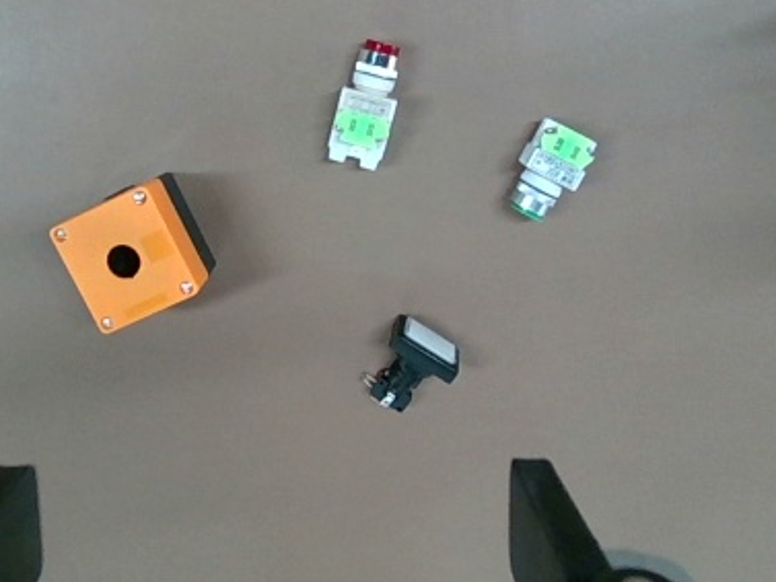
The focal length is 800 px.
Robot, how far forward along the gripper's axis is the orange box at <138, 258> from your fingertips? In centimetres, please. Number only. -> 35.7
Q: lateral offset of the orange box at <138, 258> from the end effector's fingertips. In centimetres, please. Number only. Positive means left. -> 11.5
